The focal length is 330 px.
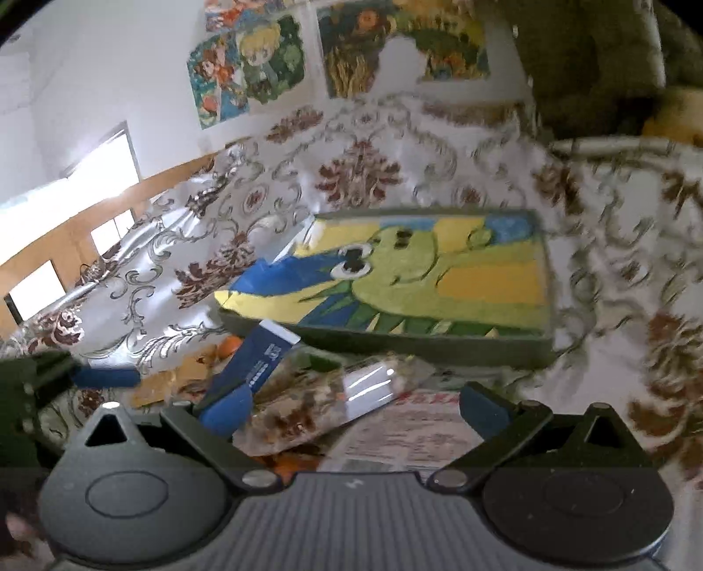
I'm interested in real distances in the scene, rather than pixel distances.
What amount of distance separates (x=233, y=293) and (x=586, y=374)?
15.00 inches

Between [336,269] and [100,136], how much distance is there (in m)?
1.743

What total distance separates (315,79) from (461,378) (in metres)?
1.067

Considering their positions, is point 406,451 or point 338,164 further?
point 338,164

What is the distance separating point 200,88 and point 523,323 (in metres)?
1.360

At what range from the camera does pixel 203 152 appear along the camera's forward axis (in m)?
1.131

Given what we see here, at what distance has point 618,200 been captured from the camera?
1.101ft

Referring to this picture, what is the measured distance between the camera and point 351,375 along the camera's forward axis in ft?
0.747

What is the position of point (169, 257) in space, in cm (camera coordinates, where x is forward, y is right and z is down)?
(50.1, -32.7, -8.4)

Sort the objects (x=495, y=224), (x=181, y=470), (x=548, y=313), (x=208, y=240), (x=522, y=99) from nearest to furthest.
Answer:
(x=181, y=470) → (x=548, y=313) → (x=495, y=224) → (x=208, y=240) → (x=522, y=99)

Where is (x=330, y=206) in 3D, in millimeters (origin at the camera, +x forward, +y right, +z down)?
(547, -44, -172)

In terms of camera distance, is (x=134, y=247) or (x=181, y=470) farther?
(x=134, y=247)

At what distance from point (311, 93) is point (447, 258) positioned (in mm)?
891

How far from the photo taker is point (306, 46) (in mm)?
830

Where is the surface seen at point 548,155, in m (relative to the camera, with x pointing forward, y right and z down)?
(0.497, 0.368, -0.287)

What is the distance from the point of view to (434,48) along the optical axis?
0.759 meters

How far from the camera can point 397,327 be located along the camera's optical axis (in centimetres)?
31.8

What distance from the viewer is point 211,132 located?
42.31 inches

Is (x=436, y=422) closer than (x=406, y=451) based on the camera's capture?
No

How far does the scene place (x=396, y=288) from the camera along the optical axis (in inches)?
14.53

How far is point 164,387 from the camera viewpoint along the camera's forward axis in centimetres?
27.5

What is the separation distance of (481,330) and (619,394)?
14.1 cm

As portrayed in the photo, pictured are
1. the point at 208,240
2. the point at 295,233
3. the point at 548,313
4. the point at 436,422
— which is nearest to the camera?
the point at 436,422
